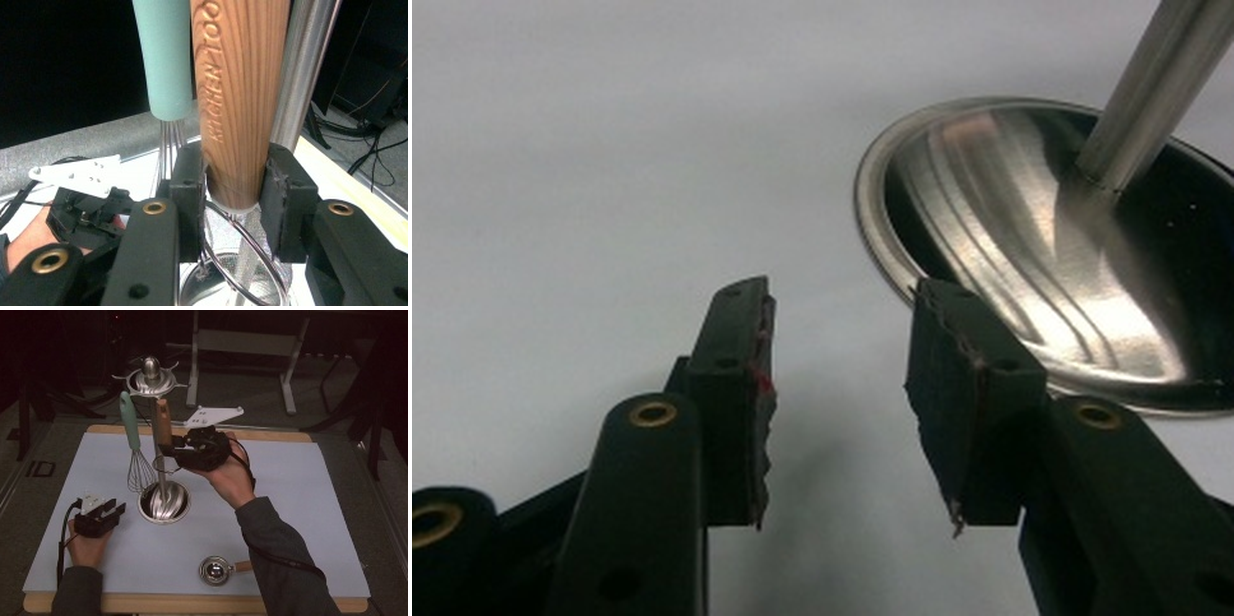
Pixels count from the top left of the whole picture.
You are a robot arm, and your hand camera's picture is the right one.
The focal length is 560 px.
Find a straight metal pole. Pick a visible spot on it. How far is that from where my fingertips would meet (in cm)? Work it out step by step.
Where the fingertips would meet: at (839, 319), depth ≈ 11.2 cm
Straight metal pole: at (1155, 88), depth ≈ 14.5 cm
Ahead = object depth - fingertip depth = 14.5 - 11.2 = 3.3 cm
Right of the fingertips ≈ 8.6 cm
Down from the fingertips ≈ -6.0 cm
Total distance = √(ahead² + right² + down²) = √(3.3² + 8.6² + (-6.0)²) = 11.0 cm
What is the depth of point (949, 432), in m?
0.081
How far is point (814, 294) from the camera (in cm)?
15.6
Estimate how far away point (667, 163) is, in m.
0.190
